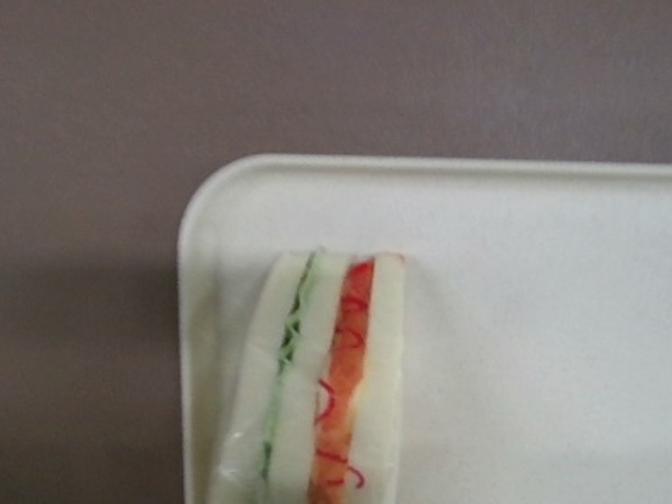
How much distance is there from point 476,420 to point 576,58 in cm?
14.0

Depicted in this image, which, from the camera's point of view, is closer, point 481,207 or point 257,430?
point 257,430

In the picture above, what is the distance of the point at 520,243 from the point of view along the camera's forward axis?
246 millimetres

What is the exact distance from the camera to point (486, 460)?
252 millimetres

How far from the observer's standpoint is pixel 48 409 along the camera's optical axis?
267 mm

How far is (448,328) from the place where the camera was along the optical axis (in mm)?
250

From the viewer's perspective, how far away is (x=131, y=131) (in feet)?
0.844

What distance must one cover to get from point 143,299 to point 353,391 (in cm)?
9.6

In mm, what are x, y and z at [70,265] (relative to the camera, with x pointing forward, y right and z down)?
(262, -104, 6)

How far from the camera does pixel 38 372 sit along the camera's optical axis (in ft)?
0.873

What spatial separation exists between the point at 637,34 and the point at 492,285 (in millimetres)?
104

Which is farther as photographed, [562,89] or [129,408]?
[129,408]

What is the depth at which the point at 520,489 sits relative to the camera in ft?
0.826

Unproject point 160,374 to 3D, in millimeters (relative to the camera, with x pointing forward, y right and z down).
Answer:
(262, -70, 49)

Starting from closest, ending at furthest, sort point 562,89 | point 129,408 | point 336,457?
point 336,457, point 562,89, point 129,408

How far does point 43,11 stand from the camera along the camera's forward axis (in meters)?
0.257

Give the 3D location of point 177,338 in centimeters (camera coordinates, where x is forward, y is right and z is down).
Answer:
(26.1, -6.3, 3.5)

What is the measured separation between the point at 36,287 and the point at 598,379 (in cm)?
22.3

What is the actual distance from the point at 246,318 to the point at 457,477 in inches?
4.11

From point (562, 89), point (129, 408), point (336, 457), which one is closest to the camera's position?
point (336, 457)

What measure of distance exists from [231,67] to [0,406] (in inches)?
6.47

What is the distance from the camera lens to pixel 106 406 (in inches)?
10.43

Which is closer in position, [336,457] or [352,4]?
[336,457]
